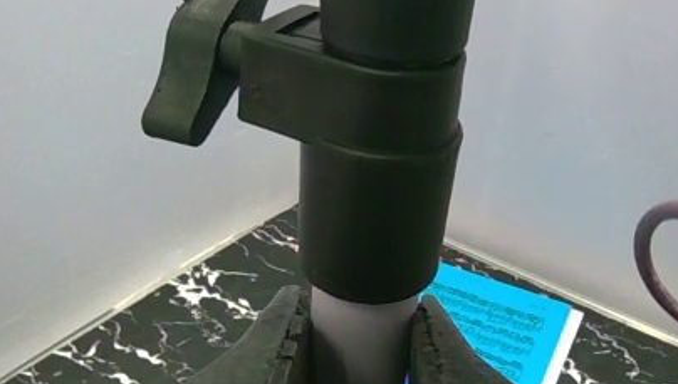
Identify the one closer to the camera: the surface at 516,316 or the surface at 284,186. The surface at 516,316 is closer.
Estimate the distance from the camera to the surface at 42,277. Approximately 664 mm.
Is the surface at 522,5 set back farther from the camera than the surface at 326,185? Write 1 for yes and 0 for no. 1
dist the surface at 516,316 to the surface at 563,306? It comes to 59 mm.
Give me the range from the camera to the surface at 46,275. Roughly 666 mm from the viewpoint.
